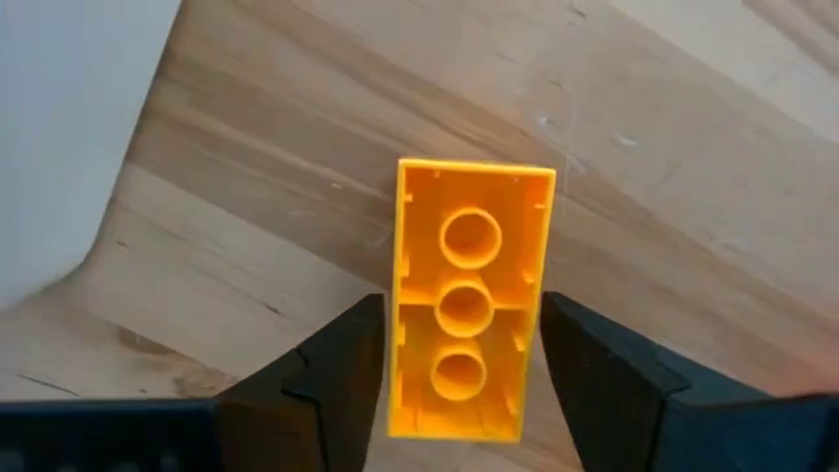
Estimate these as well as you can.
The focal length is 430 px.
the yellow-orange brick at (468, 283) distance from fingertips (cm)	2.1
